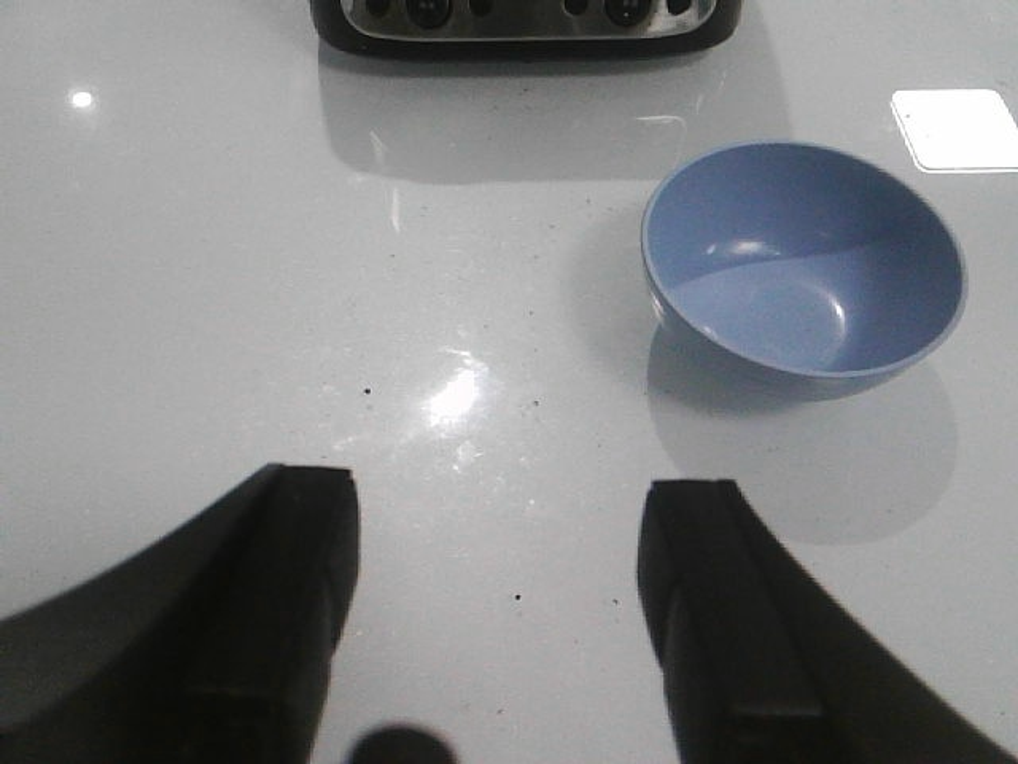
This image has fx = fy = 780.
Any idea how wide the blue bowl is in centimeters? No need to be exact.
13
